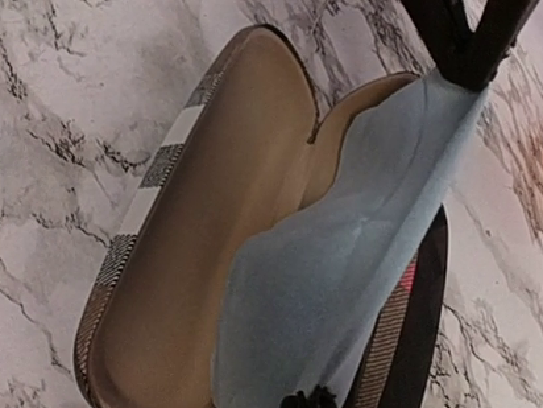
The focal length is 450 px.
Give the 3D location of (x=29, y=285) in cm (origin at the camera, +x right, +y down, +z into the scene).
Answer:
(-8.2, 2.8, 13.8)

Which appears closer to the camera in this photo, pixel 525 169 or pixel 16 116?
pixel 16 116

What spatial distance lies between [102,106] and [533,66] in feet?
1.414

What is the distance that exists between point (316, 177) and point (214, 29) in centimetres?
8.7

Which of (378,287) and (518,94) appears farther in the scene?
(518,94)

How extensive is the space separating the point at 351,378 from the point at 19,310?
108 millimetres

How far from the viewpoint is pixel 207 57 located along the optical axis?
0.655 feet

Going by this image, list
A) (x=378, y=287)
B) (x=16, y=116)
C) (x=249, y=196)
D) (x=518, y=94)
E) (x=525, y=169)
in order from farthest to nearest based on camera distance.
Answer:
(x=518, y=94), (x=525, y=169), (x=249, y=196), (x=16, y=116), (x=378, y=287)

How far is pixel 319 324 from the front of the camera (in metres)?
0.110

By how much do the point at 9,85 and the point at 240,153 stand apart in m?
0.095

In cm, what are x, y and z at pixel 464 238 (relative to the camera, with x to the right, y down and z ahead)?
(11.9, 2.2, 26.3)

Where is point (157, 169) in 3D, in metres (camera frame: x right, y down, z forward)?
(-0.035, -0.010, 0.138)

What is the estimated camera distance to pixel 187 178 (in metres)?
0.144

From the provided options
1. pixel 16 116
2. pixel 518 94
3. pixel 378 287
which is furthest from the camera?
pixel 518 94

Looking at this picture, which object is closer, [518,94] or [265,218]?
[265,218]

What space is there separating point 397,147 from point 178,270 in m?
0.082

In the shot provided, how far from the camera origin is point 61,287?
14.4 cm

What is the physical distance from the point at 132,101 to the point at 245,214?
2.57 inches

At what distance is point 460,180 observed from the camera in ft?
0.906

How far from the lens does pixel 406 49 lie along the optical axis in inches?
11.14

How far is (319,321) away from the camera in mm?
111

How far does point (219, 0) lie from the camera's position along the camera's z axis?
0.694 ft

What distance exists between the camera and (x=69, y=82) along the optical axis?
0.533 feet
